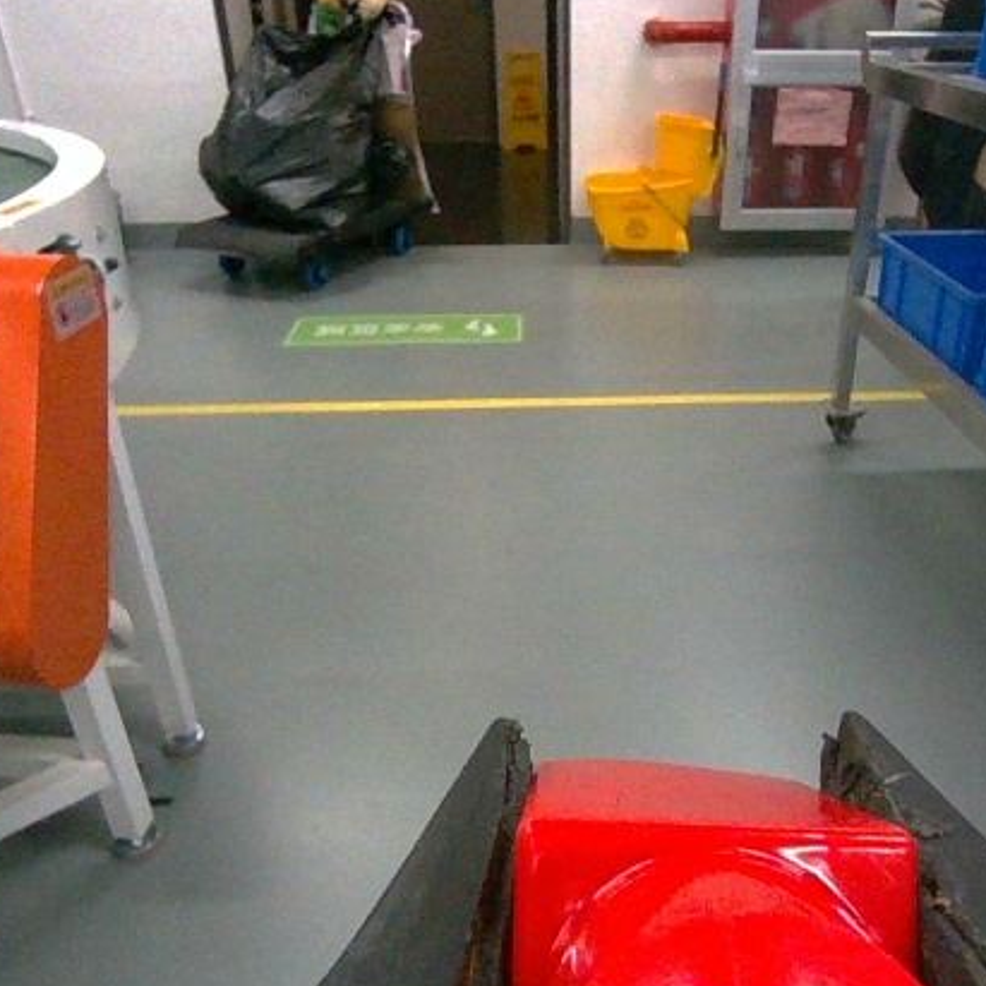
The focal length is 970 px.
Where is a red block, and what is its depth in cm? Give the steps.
Pixel: (720, 922)
Endpoints: (514, 923), (917, 923)
Apparent size = 917 - 514 = 403 px
Real size ≈ 2.9 cm
Depth = focal length × real size / apparent size = 970 × 2.9 / 403 = 7.0 cm
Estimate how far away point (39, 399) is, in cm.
94.1
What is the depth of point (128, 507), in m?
1.332
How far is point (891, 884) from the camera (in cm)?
7.2
